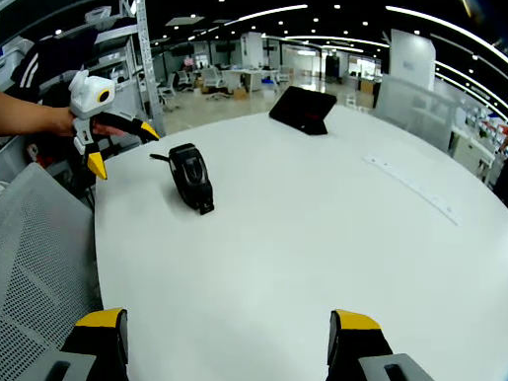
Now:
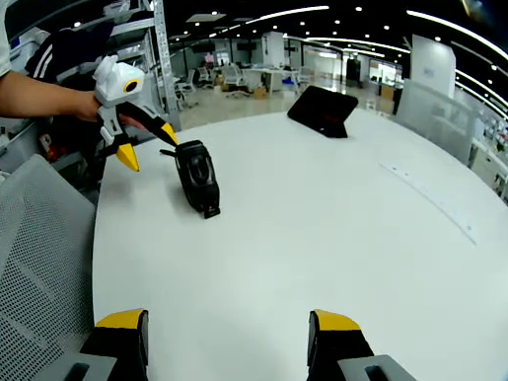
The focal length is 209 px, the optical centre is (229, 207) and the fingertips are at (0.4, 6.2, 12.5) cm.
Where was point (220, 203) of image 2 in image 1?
[213, 200]
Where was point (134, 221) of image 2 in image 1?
[131, 222]
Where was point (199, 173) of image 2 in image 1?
[194, 173]
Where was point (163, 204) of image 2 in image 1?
[158, 204]
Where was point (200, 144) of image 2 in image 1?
[193, 147]
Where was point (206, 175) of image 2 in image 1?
[200, 175]
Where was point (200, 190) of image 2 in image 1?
[195, 189]
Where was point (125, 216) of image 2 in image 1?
[122, 218]
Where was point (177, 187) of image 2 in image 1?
[170, 187]
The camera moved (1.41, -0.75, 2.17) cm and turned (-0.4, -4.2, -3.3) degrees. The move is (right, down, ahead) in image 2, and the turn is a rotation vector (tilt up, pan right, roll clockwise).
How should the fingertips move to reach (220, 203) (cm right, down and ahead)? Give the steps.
Same point in image 1: (213, 200)
Lens distortion: small
Without the rotation = (213, 200) rotated by (0.4, 4.2, 3.3) degrees = (229, 198)
Parallax in x = 229 - 220 = 9 px, too small to triangulate
Depth by eye: about 30.4 cm
Right of the camera = (x - centre x) * depth / focal length = (220 - 229) * 30.4 / 209 = -1.3 cm
Down from the camera = (y - centre y) * depth / focal length = (203 - 207) * 30.4 / 209 = -0.6 cm
Offset = (right, down, depth) - fingertips = (-1.3, -0.6, 30.4) - (0.4, 6.2, 12.5) = (-1.7, -6.8, 17.9) cm
Between the fingers? no
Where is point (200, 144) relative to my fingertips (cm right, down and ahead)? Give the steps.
Same point in image 1: (193, 147)
Lens distortion: small
Without the rotation = (193, 147) rotated by (0.4, 4.2, 3.3) degrees = (212, 144)
Parallax in x = 212 - 200 = 12 px
Pixels from centre = 212 - 229 = -17 px
Depth = (focal length * move right - pixels from centre * move ahead) / parallax = (209 * 1.41 - (-17) * 2.17) / 12 = (294.69 - (-36.89)) / 12 = 331.58 / 12 = 27.6 cm
Right of the camera: about -4.0 cm
Down from the camera: about -8.7 cm
Offset = (right, down, depth) - fingertips = (-4.0, -8.7, 27.6) - (0.4, 6.2, 12.5) = (-4.4, -14.9, 15.1) cm
Between the fingers? no
